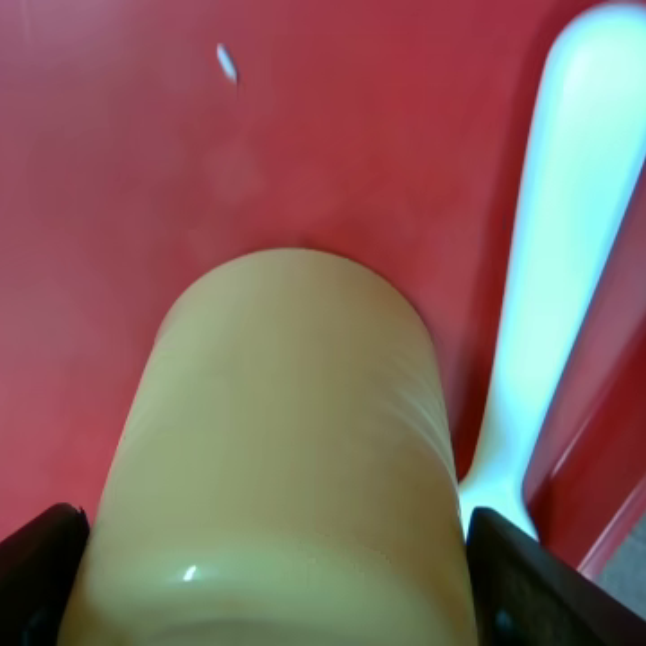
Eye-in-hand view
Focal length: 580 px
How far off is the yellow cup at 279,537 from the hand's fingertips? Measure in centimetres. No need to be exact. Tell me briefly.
Roughly 3 centimetres.

